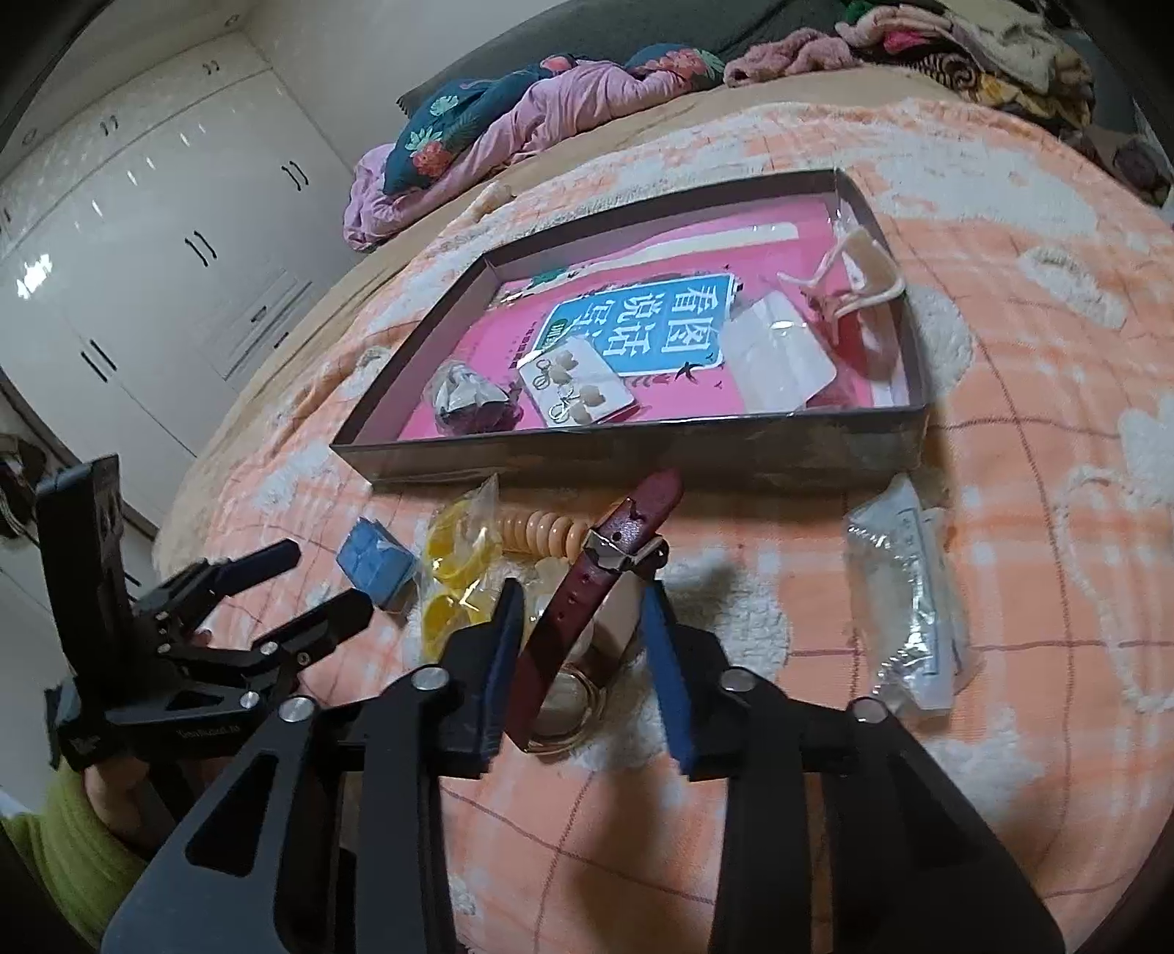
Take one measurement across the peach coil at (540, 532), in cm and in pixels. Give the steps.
True size: about 1.9 cm
Endpoints: (537, 559), (544, 511)
Size in the image = sqrt((544 - 537)^2 + (559 - 511)^2) = 49 px
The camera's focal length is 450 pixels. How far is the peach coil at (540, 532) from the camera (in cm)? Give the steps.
Distance = focal length * true size / size in the image = 450 * 1.9 / 49 = 17.4 cm
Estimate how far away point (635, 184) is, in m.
0.45
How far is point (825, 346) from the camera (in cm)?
15.5
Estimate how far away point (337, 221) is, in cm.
214.5
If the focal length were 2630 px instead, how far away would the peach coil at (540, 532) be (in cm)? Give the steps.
Distance = focal length * true size / size in the image = 2630 * 1.9 / 49 = 102.0 cm
